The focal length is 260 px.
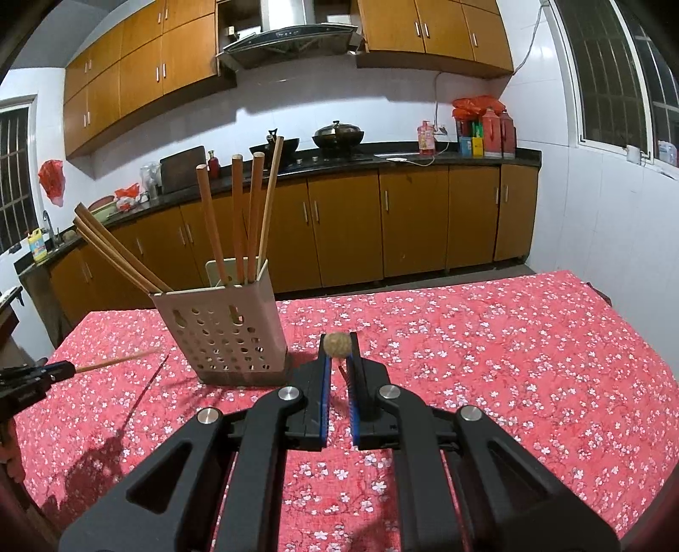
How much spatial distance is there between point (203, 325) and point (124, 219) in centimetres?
168.0

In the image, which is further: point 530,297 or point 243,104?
point 243,104

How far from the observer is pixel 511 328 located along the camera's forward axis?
32.5 cm

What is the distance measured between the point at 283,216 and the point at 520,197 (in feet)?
4.982

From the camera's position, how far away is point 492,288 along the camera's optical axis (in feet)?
1.382

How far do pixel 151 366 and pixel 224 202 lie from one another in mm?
1172

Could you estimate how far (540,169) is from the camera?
1.285m

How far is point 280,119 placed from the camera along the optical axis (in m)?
1.600

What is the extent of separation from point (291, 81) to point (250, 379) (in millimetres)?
1938

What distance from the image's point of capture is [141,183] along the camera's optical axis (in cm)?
156.7

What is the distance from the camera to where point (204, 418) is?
6.2cm

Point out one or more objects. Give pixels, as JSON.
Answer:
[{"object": "dark counter", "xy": [382, 157]}, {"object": "window", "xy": [615, 72]}]

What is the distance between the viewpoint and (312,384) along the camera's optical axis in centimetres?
8.5

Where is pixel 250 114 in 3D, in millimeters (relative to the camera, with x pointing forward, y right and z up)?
(1560, -643, 1165)

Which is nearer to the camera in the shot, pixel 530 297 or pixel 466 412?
pixel 466 412

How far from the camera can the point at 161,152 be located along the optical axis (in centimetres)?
158.7

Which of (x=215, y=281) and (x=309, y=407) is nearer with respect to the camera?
(x=309, y=407)

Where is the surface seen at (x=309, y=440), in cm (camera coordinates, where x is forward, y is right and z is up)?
(6.4, -0.9, -4.7)
